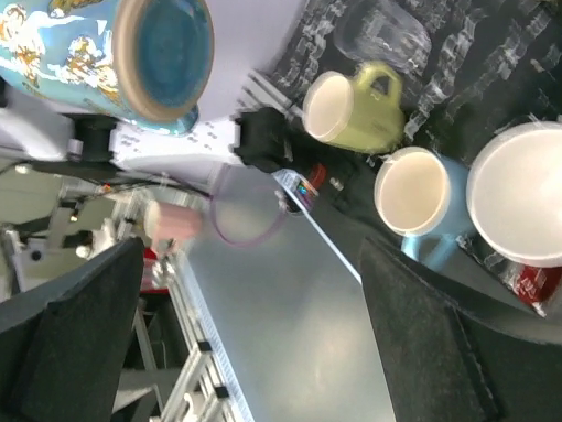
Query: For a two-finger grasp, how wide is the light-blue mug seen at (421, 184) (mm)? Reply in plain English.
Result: Width-wise, the light-blue mug seen at (421, 184) comes in at 103 millimetres.
